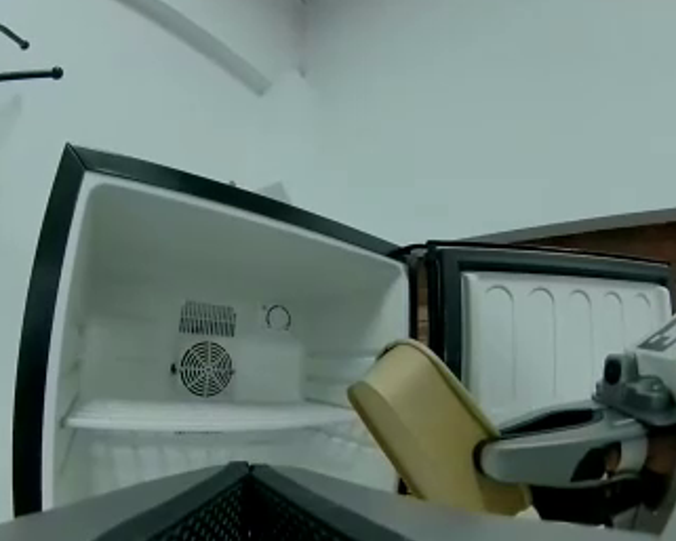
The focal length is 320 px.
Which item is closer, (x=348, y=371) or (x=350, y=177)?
(x=348, y=371)

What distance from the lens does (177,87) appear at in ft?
2.678

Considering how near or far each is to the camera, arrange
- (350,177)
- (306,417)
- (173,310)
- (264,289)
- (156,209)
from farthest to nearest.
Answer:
(350,177), (264,289), (173,310), (306,417), (156,209)

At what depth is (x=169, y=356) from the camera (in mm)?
382

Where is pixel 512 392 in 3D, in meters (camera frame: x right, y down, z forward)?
(0.213, 0.136, 0.355)

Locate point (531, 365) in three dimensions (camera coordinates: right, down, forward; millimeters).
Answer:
(239, 106, 365)

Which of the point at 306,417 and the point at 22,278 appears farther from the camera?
the point at 22,278

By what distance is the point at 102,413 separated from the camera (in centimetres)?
20.8

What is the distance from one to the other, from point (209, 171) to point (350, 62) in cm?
77.2

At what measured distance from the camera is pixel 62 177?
0.178 meters

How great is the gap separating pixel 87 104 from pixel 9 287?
1.582 ft

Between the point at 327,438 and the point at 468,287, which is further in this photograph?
the point at 327,438

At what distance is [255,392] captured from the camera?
0.456 metres

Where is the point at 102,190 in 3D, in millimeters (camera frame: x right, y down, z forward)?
(-181, -71, 205)

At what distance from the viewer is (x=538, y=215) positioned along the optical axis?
2.497 ft

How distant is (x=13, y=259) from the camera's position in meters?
0.400

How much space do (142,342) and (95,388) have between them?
88 millimetres

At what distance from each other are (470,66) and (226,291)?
1.012 m

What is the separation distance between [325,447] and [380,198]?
74.7cm

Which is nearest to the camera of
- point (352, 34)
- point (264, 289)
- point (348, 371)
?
point (348, 371)

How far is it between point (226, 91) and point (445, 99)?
69.9cm

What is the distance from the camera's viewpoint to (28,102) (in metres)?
0.453

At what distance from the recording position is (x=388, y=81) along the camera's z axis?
1.083 metres
